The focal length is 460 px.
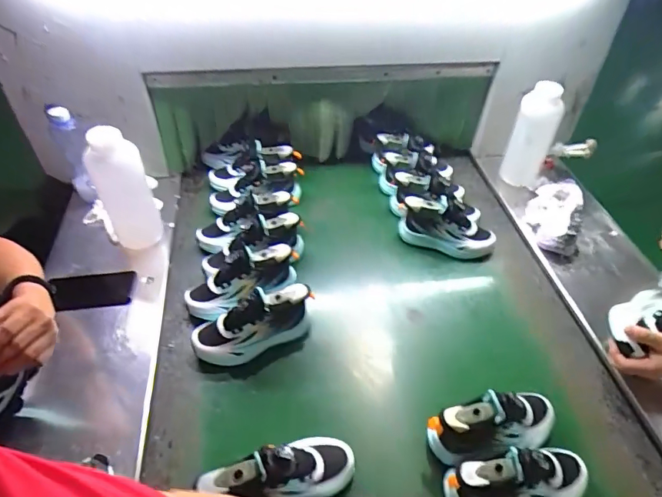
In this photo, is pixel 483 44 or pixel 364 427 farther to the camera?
pixel 483 44

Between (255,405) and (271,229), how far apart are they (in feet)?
1.14

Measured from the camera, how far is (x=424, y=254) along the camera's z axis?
1030 millimetres

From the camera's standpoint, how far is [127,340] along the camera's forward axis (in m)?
0.84

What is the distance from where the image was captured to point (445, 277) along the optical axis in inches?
39.73

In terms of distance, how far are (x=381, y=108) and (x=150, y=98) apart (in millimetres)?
571

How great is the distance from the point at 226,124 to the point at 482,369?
82.1cm

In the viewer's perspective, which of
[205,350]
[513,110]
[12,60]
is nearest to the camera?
[205,350]

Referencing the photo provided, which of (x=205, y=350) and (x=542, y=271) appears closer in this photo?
(x=205, y=350)

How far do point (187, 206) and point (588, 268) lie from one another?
0.93 metres

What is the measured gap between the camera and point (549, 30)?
0.98 m

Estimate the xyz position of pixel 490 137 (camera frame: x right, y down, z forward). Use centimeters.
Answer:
(40.8, -28.4, 114.7)

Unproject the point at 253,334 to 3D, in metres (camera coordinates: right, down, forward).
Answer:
(-0.133, 0.148, 0.795)

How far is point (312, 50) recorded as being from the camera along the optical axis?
3.507 feet

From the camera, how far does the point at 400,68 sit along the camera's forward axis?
3.504ft

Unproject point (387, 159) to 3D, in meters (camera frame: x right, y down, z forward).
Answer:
(0.148, -0.232, 1.186)

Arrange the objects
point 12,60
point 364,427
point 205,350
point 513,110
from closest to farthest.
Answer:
point 364,427 < point 205,350 < point 12,60 < point 513,110

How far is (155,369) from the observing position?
81.0 cm

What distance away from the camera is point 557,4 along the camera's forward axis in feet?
3.06

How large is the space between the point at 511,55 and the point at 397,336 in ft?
2.30

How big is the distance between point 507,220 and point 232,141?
0.72m

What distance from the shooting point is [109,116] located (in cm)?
103.7
